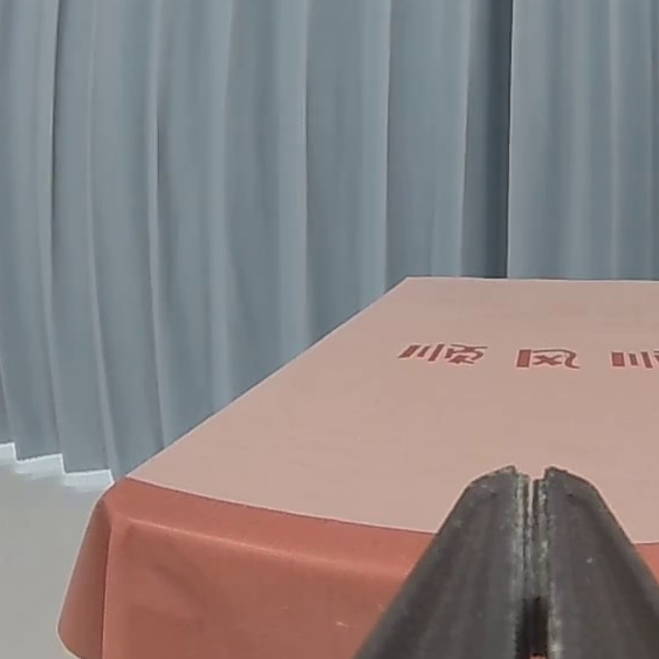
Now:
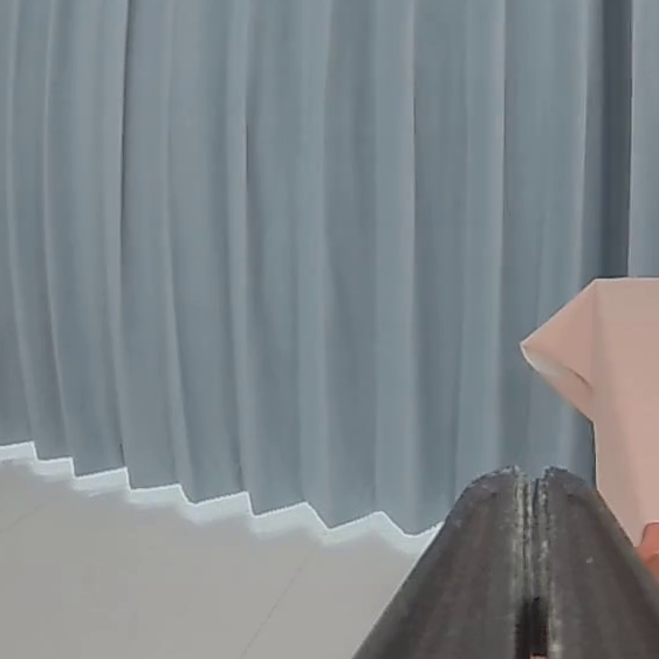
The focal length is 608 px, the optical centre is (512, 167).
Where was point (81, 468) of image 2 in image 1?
[22, 453]
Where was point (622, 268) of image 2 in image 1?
[494, 268]
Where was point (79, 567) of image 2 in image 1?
[4, 540]
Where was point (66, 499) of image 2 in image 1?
[9, 482]
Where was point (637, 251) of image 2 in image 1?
[516, 250]
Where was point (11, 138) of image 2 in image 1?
out of view
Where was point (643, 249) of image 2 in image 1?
[523, 249]
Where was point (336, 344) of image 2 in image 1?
[240, 337]
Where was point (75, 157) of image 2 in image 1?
[13, 156]
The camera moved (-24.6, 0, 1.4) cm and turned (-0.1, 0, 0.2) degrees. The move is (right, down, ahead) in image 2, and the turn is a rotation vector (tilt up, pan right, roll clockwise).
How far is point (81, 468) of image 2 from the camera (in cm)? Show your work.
Same point in image 1: (22, 453)
Lens distortion: too large to triangulate
Depth ~ 141.1 cm
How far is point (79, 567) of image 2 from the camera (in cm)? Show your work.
Same point in image 1: (4, 540)
Lens distortion: too large to triangulate
Depth ~ 105.4 cm
